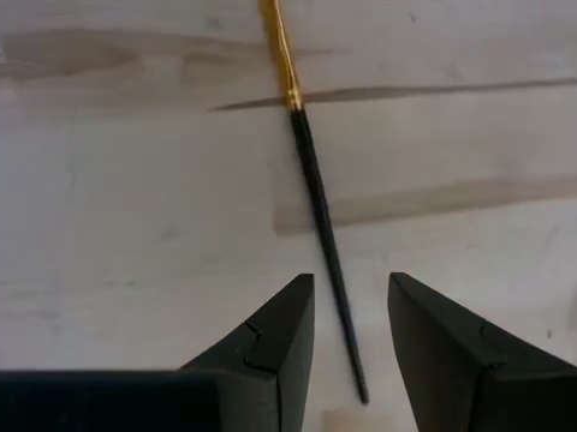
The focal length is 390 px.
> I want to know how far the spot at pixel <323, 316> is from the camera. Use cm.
About 15.2 cm.
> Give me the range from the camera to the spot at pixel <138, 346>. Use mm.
142 mm or so.
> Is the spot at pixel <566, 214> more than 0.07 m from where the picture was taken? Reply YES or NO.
YES
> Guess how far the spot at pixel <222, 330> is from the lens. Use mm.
Its depth is about 147 mm.
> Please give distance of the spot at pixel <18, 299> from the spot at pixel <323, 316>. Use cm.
Best guess: 10.3 cm.
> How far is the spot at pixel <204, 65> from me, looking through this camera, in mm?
Somewhere near 109 mm.
